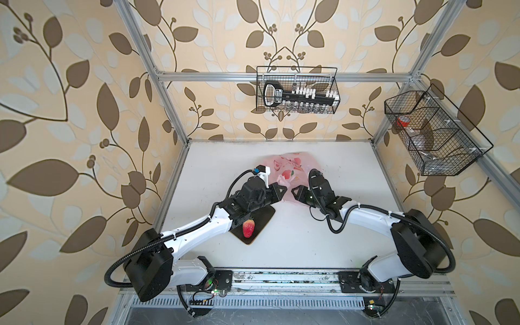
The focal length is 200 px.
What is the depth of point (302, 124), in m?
1.17
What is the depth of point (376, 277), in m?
0.62
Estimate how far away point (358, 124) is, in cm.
117.6
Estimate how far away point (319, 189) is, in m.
0.69
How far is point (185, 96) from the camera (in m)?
1.04
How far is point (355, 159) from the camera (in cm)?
114.3
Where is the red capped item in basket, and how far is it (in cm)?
(403, 120), 89.5 cm
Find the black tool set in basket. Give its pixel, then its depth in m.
(274, 95), 0.860 m
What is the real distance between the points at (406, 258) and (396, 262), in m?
0.07
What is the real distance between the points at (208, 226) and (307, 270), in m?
0.48
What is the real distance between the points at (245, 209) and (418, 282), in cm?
73.1
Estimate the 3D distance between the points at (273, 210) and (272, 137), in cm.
50.7
